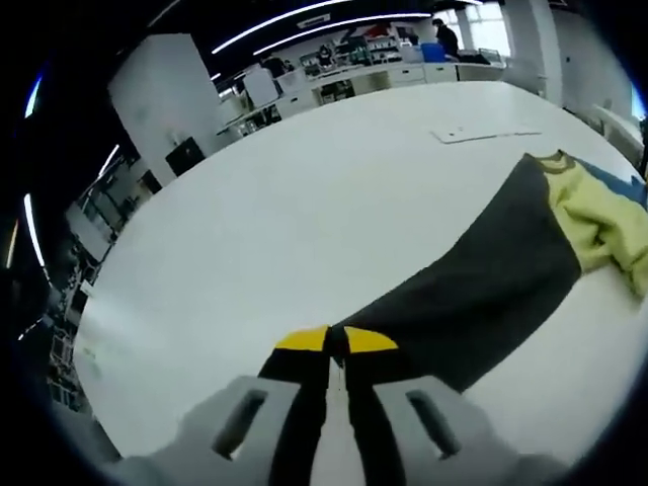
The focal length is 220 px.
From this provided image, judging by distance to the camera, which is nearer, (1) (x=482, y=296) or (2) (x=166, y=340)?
(1) (x=482, y=296)

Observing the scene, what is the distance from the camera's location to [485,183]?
220mm

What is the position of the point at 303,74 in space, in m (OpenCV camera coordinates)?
(-0.299, -1.619, 1.632)

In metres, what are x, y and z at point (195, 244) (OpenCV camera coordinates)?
(-0.261, 0.011, 0.345)

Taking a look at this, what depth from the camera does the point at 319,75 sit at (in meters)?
3.676

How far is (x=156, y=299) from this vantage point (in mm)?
279

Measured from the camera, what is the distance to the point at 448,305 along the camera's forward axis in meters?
0.143

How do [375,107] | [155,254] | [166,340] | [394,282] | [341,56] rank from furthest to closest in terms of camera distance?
[341,56] > [375,107] > [155,254] > [166,340] > [394,282]

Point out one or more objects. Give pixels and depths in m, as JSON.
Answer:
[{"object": "white table", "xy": [284, 224], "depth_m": 0.290}, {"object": "flat white sheet", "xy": [475, 132], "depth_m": 0.311}]

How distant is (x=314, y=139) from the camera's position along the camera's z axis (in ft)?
1.602

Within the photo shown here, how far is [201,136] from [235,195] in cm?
211.5

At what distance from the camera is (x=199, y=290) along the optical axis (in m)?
0.256

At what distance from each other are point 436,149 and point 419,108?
0.847ft

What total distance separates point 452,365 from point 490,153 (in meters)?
0.320

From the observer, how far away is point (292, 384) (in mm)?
63

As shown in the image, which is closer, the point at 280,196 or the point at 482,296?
the point at 482,296

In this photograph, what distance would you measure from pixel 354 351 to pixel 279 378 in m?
0.035

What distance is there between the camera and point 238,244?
0.968ft
